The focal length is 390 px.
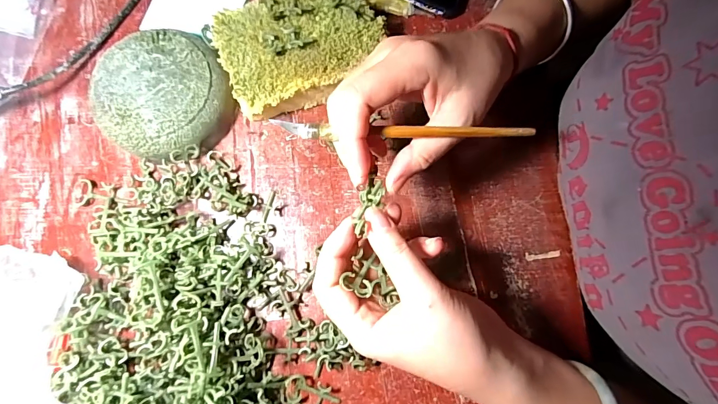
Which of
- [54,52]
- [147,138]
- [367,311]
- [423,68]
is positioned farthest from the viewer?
[54,52]

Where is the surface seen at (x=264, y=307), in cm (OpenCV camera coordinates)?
(-7.3, 8.1, 30.1)

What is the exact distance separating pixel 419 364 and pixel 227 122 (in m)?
0.235

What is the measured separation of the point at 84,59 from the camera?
1.099 ft

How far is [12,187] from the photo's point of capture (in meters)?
0.318

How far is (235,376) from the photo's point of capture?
0.864ft

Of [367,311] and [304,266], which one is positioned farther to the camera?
[304,266]

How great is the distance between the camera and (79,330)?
27.0cm

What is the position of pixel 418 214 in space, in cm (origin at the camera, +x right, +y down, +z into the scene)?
(5.0, 1.0, 31.8)

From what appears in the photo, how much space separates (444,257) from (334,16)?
0.214 meters

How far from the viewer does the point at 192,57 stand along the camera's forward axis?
30.4 cm

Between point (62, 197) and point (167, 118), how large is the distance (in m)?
0.114

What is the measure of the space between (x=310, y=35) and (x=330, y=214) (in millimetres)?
143

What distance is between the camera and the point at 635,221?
21.6cm

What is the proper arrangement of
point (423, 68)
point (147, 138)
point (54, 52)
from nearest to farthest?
point (423, 68) → point (147, 138) → point (54, 52)

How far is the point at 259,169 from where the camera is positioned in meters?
0.324

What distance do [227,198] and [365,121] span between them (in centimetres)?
14.2

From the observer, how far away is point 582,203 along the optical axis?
0.805 feet

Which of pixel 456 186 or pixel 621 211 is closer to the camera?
pixel 621 211

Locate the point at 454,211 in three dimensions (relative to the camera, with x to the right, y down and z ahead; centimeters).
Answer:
(8.0, 0.8, 31.9)

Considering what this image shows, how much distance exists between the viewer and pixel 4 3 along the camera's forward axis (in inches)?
13.07

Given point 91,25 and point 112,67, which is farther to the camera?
point 91,25

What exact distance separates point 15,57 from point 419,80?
0.355 m
